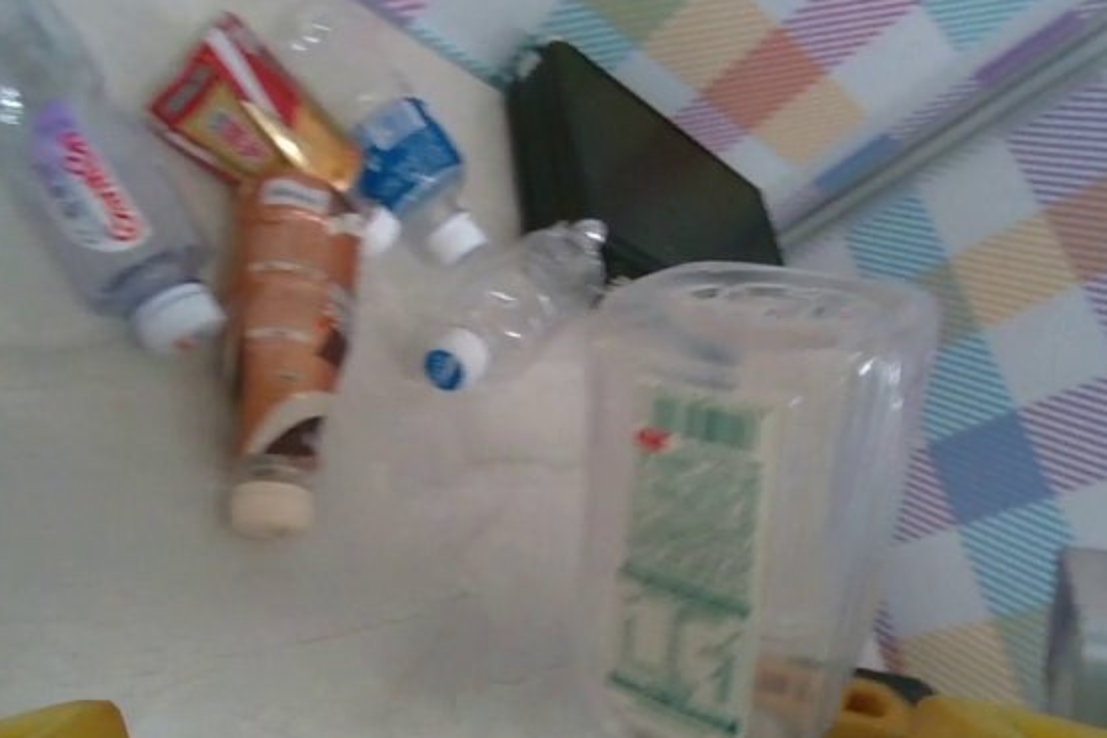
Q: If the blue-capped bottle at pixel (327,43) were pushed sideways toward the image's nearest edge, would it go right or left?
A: left
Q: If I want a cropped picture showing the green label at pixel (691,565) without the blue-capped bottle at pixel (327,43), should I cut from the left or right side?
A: left
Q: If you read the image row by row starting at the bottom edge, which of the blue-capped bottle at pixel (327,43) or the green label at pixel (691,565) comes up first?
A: the green label
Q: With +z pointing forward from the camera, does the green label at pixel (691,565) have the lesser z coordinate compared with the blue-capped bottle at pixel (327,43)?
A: yes
